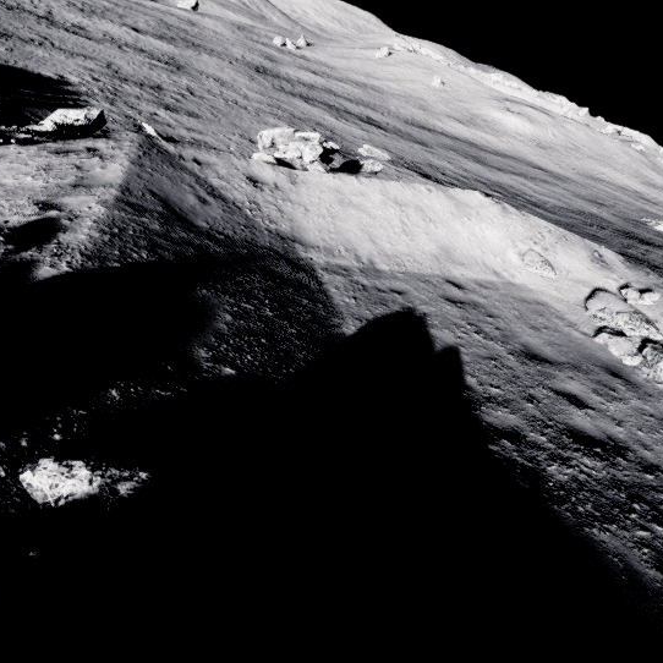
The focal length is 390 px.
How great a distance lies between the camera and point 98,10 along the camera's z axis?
7200 centimetres

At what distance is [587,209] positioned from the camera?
51.8m

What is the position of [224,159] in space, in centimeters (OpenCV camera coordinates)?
(-271, -439, 1045)

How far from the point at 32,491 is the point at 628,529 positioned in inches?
228

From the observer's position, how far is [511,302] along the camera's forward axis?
9.45 metres

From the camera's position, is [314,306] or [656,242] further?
[656,242]

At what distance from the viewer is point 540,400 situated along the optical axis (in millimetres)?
6147

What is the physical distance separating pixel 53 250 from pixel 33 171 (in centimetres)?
418

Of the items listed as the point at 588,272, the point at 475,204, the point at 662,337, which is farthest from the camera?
the point at 475,204

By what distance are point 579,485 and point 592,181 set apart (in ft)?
306

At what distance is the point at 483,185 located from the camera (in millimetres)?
45801

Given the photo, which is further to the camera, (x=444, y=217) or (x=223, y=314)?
(x=444, y=217)

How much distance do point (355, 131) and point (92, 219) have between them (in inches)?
1972

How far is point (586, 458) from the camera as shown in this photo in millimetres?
5192

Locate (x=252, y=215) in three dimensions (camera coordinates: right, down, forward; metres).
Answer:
(-1.79, -2.65, 9.30)

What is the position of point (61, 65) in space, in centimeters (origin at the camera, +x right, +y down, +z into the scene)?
(-2314, -2287, 3645)

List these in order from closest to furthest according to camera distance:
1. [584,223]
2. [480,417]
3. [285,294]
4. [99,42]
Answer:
[480,417] → [285,294] → [584,223] → [99,42]

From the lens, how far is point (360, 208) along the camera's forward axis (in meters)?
11.0

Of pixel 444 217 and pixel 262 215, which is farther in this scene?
pixel 444 217

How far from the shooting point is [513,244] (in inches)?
458

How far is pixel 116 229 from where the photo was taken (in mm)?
6352

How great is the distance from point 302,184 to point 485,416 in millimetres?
8119

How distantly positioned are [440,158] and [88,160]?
168ft
